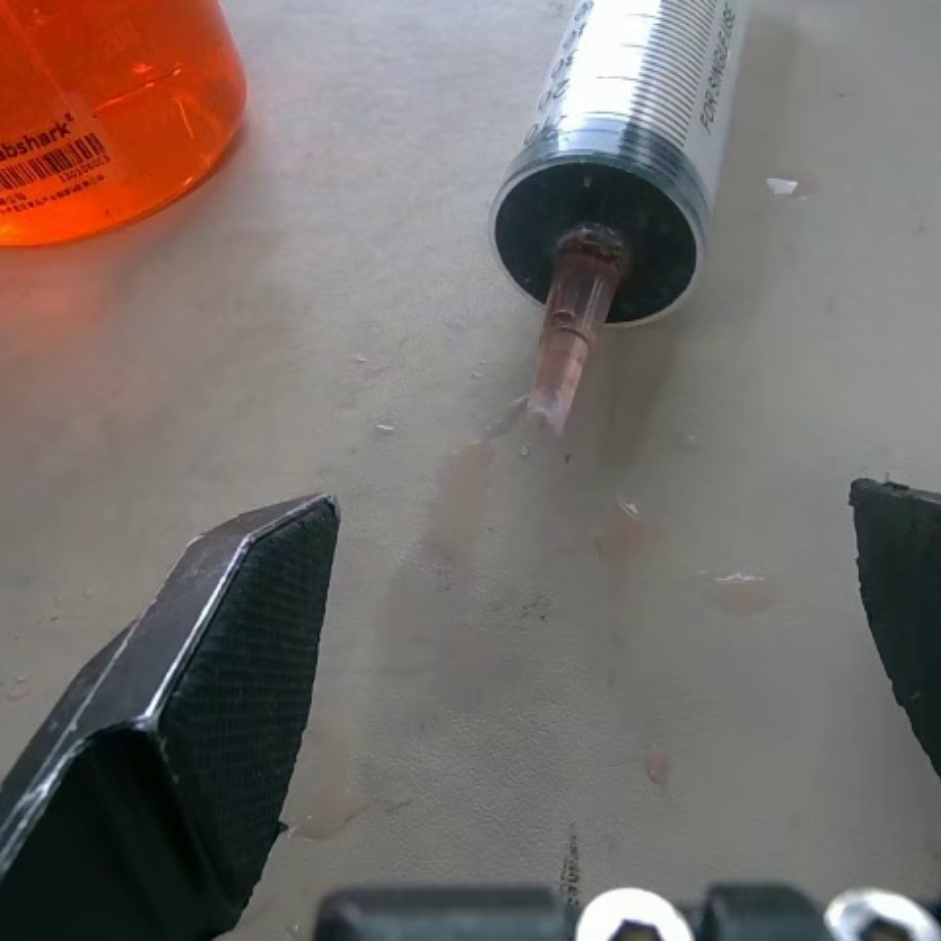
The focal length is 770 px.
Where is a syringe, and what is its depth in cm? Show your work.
Location: (602, 206)
Edge pixels: (502, 185), (707, 227)
Size in the image = sqrt((707 - 502)**2 + (227 - 185)**2) = 209 px
Real size ~ 3.2 cm
Distance = focal length * real size / size in the image = 770 * 3.2 / 209 = 11.8 cm
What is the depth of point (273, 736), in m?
0.077
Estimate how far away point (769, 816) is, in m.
0.096
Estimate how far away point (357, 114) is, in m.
0.177
